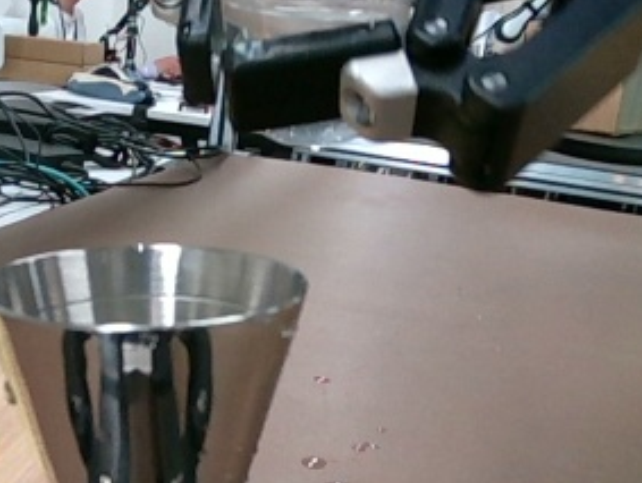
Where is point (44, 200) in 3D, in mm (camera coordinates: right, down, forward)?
(-326, -48, 1005)

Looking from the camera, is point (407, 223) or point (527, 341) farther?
point (407, 223)

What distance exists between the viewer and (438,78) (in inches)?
8.33

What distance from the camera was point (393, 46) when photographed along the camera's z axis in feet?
0.700

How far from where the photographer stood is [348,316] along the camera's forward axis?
733mm

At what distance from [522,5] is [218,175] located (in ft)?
3.623

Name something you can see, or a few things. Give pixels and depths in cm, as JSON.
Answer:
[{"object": "jigger", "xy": [144, 382], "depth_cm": 10.4}]

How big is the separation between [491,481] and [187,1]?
33.3 centimetres

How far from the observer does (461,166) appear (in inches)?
8.74

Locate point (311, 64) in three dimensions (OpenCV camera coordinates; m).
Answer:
(-0.003, -0.042, 0.212)

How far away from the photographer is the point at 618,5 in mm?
226

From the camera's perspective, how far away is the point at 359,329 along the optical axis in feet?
2.285

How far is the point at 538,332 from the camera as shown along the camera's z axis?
76.7cm

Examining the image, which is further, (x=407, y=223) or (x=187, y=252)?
(x=407, y=223)

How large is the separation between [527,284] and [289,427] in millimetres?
479

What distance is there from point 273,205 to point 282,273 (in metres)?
1.028

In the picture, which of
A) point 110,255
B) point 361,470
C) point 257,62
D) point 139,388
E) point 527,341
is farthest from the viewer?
point 527,341

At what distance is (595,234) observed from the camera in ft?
4.131
